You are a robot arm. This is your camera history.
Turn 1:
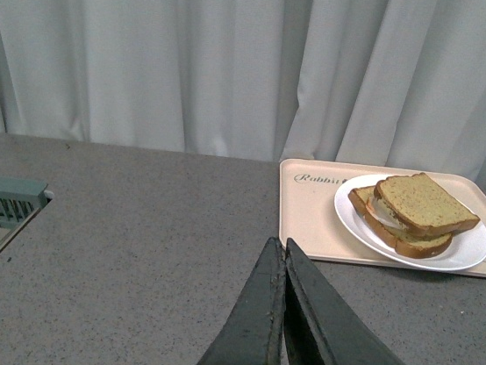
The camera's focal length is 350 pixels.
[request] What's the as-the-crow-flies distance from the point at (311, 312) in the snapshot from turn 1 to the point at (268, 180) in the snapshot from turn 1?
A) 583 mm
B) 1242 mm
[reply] A
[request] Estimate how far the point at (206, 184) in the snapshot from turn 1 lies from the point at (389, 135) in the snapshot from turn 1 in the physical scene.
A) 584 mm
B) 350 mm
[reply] B
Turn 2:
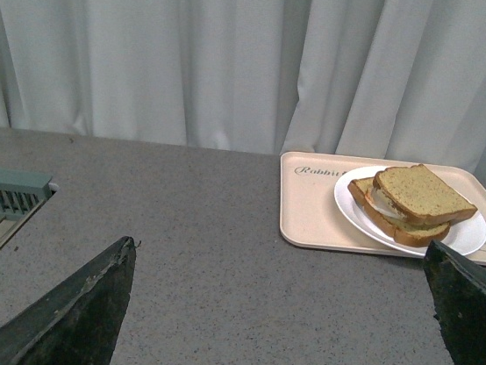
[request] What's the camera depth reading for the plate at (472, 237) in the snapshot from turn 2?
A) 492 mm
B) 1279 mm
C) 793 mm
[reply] A
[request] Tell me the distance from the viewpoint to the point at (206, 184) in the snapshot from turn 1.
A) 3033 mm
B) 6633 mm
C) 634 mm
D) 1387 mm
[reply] C
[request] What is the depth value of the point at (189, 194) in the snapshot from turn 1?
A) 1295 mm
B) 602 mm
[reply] B
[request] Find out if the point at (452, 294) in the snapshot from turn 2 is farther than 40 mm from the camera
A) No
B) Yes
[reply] B
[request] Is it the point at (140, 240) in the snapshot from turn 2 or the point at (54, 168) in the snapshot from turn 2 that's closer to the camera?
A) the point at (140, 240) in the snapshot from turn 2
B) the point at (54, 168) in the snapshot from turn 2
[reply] A
